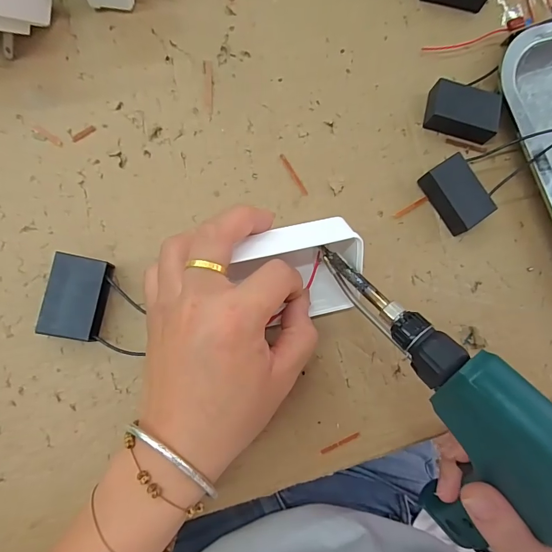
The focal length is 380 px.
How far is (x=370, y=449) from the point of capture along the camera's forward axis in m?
0.236

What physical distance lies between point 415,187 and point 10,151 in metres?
0.263

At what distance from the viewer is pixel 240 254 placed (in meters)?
0.196

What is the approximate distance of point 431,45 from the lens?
0.939ft

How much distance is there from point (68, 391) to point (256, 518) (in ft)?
0.598

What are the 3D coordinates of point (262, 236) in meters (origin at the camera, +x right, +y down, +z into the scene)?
(-0.007, -0.021, 0.207)

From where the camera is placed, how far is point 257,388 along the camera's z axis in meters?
0.176

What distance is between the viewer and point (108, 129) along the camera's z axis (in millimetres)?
253

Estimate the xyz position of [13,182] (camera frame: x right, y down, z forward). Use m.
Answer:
(-0.161, -0.056, 0.242)

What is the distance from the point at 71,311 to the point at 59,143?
0.111 metres

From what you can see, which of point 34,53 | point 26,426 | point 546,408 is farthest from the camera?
point 34,53

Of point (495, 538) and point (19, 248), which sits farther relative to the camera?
point (19, 248)

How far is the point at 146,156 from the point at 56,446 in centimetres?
18.6

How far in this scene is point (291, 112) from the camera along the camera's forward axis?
26.7 centimetres

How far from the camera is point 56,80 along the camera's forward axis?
0.836 feet

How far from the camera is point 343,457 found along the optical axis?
234 millimetres

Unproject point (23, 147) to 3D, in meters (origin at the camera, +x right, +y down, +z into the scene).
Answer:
(-0.155, -0.078, 0.244)

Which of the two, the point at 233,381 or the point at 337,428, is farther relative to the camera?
the point at 337,428

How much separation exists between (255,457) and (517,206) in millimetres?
254

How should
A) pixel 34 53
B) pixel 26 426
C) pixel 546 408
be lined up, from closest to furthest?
pixel 546 408, pixel 26 426, pixel 34 53

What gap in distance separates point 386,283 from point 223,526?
237mm

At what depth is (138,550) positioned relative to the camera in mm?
168

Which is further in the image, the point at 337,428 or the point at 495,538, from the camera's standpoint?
the point at 337,428
